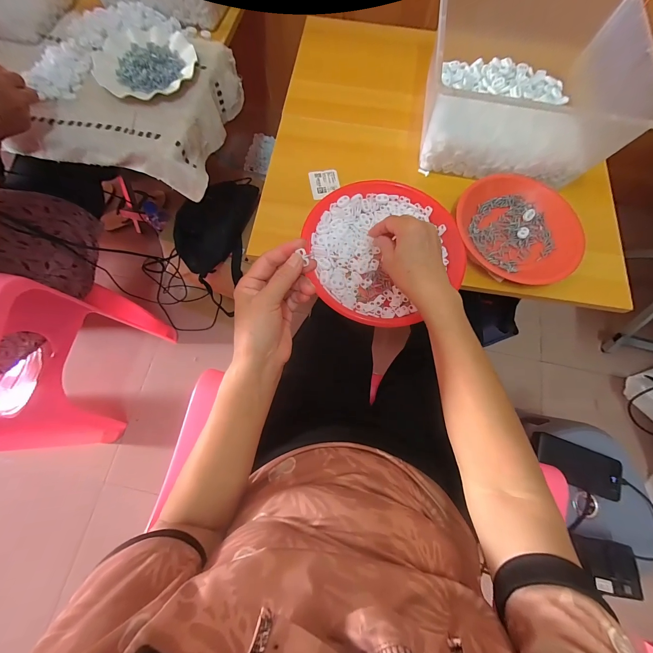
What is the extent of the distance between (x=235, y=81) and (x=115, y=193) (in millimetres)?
601

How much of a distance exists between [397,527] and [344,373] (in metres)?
0.26

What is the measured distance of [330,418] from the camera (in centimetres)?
48.4

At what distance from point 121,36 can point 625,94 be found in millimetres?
830

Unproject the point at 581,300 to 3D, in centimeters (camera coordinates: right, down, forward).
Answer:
(39.9, -4.1, 45.4)

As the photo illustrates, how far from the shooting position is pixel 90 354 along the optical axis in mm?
820

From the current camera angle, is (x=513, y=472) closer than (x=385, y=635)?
No

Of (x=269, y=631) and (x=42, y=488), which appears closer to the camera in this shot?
(x=269, y=631)

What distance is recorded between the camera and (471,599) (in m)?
0.23

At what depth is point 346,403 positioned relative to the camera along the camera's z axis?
0.50 metres

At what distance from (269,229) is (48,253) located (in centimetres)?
42.0

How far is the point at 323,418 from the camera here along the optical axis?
48.0cm

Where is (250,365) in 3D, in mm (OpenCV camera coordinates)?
(-73, 37, 276)

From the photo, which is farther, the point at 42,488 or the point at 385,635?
the point at 42,488

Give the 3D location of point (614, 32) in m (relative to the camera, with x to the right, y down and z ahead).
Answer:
(0.444, -0.452, 0.446)

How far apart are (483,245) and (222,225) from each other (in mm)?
560

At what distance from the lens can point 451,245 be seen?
444mm

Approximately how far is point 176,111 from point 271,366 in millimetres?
510

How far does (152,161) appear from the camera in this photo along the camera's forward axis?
49.7 centimetres

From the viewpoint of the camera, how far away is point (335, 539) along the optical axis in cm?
26.9

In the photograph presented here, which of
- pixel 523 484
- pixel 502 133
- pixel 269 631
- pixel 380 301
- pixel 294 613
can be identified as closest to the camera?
pixel 269 631

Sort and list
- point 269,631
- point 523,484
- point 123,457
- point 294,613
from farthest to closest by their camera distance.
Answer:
point 123,457 > point 523,484 > point 294,613 > point 269,631

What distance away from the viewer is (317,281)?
1.370ft
